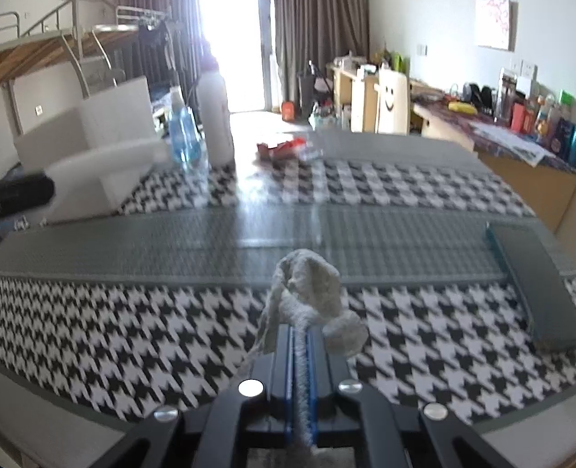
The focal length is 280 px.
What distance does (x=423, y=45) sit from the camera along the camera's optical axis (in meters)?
1.609

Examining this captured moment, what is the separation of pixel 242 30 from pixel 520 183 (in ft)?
12.574

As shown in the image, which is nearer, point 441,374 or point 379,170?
point 441,374

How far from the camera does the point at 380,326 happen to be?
0.180 metres

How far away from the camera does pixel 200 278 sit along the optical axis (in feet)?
0.744

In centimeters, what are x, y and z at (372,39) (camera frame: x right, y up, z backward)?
(101.9, 250.5, -275.5)

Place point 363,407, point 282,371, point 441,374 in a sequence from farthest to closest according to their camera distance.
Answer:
1. point 441,374
2. point 282,371
3. point 363,407

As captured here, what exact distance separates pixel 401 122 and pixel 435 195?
2.662 feet

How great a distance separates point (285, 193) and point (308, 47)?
3619mm

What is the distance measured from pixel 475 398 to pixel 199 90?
454 mm

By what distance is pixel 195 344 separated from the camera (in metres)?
0.175

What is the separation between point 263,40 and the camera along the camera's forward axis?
10.185 ft

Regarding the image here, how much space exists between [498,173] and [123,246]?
0.779 m

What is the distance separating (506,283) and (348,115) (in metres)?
2.486

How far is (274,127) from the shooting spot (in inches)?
121.35

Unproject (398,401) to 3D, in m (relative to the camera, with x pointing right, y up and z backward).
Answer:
(0.066, -0.099, -0.135)

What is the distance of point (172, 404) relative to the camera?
139 mm

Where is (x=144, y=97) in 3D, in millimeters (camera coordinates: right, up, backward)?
(-235, 229, -373)

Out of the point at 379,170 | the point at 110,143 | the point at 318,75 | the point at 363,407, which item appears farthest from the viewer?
the point at 318,75

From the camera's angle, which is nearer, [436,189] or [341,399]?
[341,399]

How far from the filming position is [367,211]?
295mm

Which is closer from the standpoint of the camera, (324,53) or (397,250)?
(397,250)

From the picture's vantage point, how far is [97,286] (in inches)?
8.80
